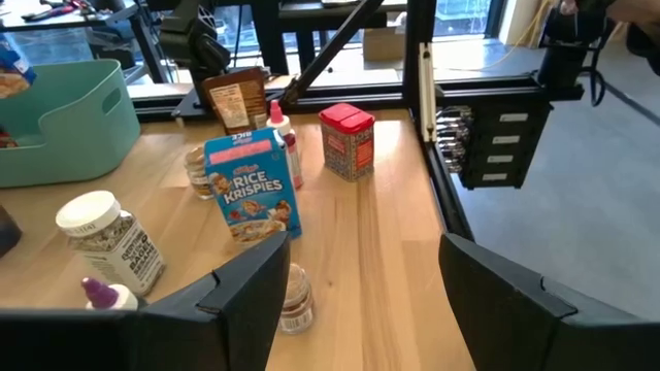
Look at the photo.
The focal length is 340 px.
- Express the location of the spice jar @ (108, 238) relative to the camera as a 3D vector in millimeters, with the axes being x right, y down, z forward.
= (-194, 43, 287)
